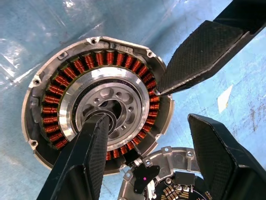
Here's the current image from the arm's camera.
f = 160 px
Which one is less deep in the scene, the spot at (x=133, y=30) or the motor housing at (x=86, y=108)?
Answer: The motor housing at (x=86, y=108) is nearer.
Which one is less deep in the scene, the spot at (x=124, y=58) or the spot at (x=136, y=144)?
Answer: The spot at (x=124, y=58) is nearer.
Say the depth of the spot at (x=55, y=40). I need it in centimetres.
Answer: About 10.0 centimeters.
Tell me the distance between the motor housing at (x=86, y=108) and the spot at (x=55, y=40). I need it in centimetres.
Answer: 4.7 centimeters or so.
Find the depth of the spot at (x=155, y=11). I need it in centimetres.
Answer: 11.9 centimeters or so.
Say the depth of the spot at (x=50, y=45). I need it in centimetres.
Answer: That's 10.0 centimeters.
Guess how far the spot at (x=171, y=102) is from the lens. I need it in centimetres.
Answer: Maybe 11.1 centimeters.
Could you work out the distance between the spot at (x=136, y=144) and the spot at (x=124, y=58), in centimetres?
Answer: They're about 6.1 centimeters apart.
